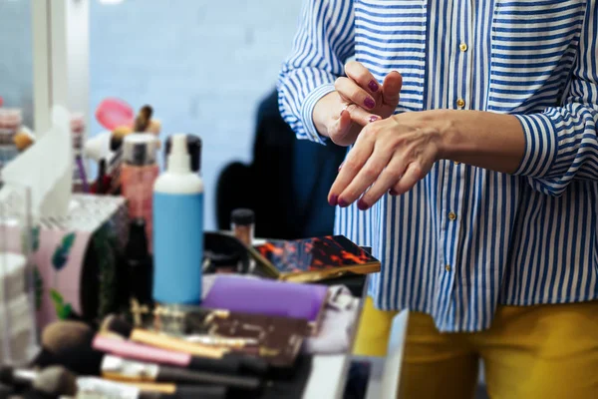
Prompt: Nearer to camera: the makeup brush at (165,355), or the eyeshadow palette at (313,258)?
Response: The makeup brush

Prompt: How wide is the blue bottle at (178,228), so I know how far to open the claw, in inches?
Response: 2.1 inches

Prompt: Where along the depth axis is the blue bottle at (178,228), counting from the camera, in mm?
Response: 1334 millimetres

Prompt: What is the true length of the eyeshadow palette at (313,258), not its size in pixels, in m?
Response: 0.151 metres

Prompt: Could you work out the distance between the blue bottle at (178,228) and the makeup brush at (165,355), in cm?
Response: 15.1 centimetres

